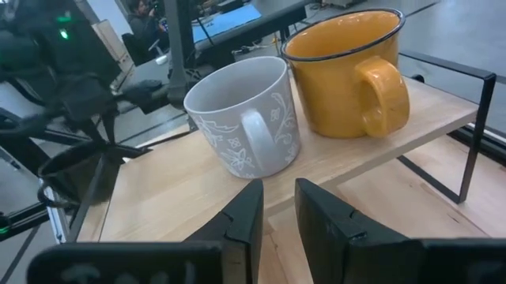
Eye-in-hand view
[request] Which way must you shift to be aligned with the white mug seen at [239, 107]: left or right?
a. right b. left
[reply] b
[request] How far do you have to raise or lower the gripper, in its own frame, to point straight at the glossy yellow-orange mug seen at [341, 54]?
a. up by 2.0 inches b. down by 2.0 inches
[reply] a
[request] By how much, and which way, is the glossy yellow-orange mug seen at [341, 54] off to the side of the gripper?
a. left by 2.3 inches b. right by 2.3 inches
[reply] b
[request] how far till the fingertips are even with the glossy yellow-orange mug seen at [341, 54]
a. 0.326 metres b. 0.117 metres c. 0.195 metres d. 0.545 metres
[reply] b
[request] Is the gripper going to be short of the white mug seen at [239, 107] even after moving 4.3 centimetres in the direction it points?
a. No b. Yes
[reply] b
